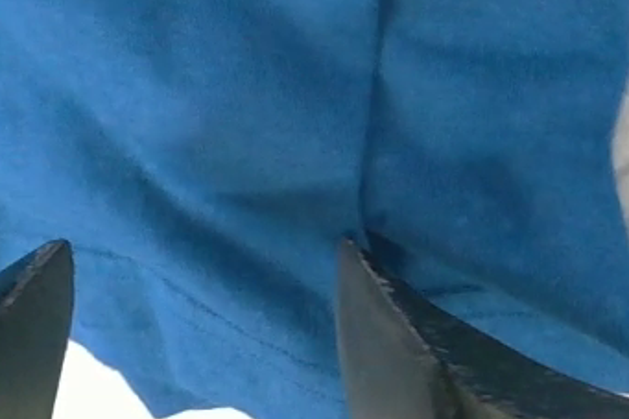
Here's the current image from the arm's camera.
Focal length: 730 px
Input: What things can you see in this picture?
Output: Blue fabric, two dark gripper fingers, a pale surface
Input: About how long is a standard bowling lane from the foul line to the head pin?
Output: It is 60 feet, or about 18.3 metres, from the foul line to the head pin.
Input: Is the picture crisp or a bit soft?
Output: A bit soft
Input: How far left/right must the TCP travel to sit in line with the blue hem at (249, 346)?
Output: 1.1 cm right
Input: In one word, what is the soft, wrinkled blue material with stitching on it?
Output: Fabric
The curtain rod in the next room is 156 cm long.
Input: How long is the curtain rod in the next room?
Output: The curtain rod in the next room is 156 cm long.
